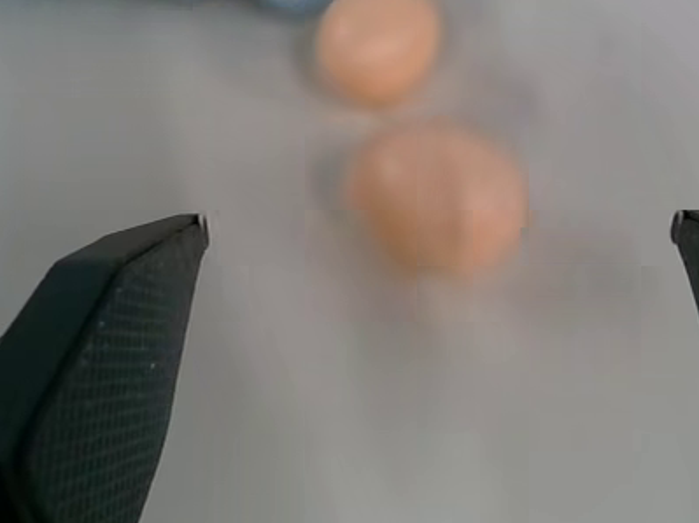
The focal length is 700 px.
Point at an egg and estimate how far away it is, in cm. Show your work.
Position in the image: (435, 189)
Opposite edges: (348, 185), (527, 207)
Span in the image = sqrt((527 - 348)^2 + (207 - 185)^2) = 180 px
Physical span ≈ 4.6 cm
Distance = focal length * physical span / span in the image = 700 * 4.6 / 180 = 17.9 cm
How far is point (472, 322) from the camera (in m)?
0.17
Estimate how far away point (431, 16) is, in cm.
23.3
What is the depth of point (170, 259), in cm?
8.9
